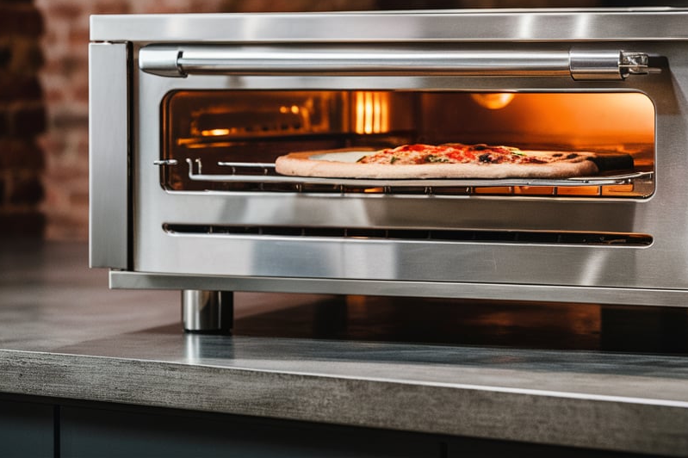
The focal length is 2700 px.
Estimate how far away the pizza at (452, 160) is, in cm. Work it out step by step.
Endpoints: (275, 164), (632, 160)
Actual size ~ 26.3 cm
Size in the image = sqrt((632 - 275)**2 + (164 - 160)**2) = 357 px
Depth = focal length * actual size / size in the image = 2700 * 26.3 / 357 = 198.9 cm
